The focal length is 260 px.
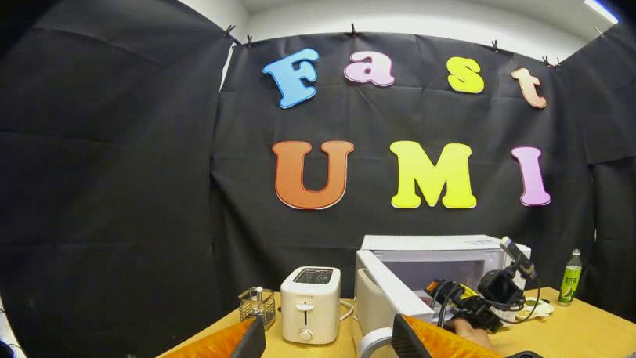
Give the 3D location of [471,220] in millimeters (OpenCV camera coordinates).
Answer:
(583, 162, 814)

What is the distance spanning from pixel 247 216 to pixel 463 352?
911 mm

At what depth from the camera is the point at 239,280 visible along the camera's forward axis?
0.878m

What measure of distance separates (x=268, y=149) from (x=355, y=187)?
0.382m

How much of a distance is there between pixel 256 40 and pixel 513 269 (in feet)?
4.847

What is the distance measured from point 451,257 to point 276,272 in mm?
649

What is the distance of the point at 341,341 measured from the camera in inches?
16.84

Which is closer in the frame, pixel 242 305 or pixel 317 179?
pixel 242 305

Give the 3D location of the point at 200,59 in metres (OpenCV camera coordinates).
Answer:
(-0.523, -0.628, 0.916)

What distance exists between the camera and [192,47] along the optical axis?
2.827 ft

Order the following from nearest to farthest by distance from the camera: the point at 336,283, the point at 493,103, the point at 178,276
the point at 336,283 → the point at 178,276 → the point at 493,103

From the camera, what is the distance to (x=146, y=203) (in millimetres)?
671

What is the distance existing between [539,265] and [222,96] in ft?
5.416

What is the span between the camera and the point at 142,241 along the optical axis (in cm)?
63.2

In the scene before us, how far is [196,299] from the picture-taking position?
76.2 centimetres

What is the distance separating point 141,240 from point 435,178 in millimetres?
1064

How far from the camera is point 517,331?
1.123ft

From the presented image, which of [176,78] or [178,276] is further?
[176,78]

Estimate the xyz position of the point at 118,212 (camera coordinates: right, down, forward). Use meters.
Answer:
(-0.605, 0.084, 0.574)

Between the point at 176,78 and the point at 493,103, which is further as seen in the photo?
the point at 493,103

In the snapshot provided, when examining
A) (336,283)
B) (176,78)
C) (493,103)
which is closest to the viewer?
(336,283)

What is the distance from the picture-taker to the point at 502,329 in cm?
37.7

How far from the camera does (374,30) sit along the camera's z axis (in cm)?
109.2
